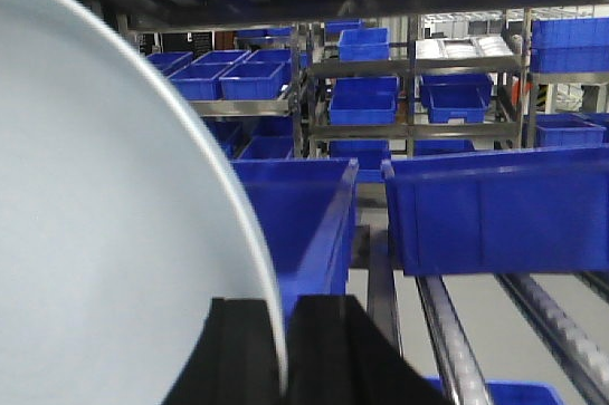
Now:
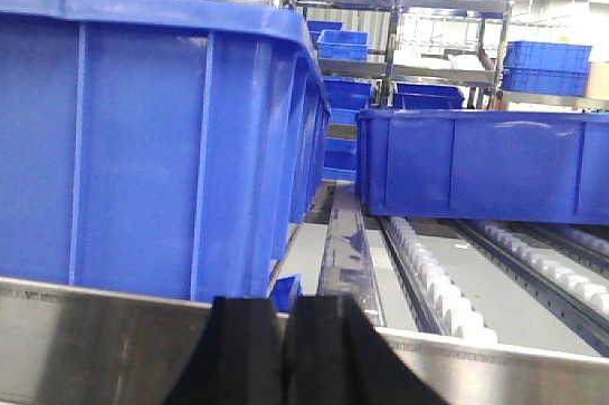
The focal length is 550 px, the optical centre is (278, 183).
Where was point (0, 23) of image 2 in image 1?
hidden
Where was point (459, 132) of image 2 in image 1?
[485, 191]
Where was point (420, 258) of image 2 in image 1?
[456, 361]
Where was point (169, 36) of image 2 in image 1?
hidden
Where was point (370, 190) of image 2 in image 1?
[403, 256]
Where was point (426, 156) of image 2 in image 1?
[454, 217]
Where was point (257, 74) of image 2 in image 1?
hidden
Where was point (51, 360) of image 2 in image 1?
out of view
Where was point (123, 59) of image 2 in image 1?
hidden
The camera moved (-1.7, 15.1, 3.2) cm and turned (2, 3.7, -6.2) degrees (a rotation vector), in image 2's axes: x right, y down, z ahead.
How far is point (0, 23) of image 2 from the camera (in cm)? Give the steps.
Same point in image 1: hidden, so can't triangulate
Depth ≈ 27.4 cm
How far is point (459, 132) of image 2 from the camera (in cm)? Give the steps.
Same point in image 1: (485, 191)
Lens distortion: small
Corrected for the turn = (485, 191) rotated by (-2, -3.7, 6.2) degrees = (443, 230)
Parallax in y = 230 − 132 = 98 px
Pixels from centre = 230 − 183 = 47 px
Depth = (focal length × move down − pixels from centre × move ahead) / parallax = (550 × 15.1 − 47 × 3.2) / 98 = (8305 − 150.4) / 98 = 8154.6 / 98 = 83.2 cm
